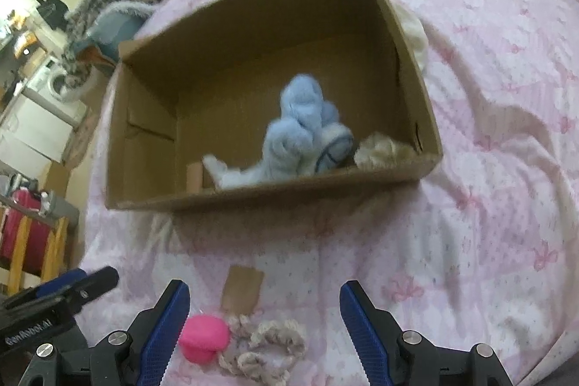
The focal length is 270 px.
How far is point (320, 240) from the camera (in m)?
0.219
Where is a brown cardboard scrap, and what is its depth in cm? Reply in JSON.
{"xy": [242, 288], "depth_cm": 23.2}
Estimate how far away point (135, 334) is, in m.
0.077
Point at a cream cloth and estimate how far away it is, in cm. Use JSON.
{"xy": [412, 31], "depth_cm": 22.9}
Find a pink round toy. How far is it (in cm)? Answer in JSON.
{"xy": [204, 337], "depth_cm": 19.5}
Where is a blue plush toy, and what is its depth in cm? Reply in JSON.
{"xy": [299, 132], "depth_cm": 18.7}
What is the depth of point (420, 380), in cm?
5.5
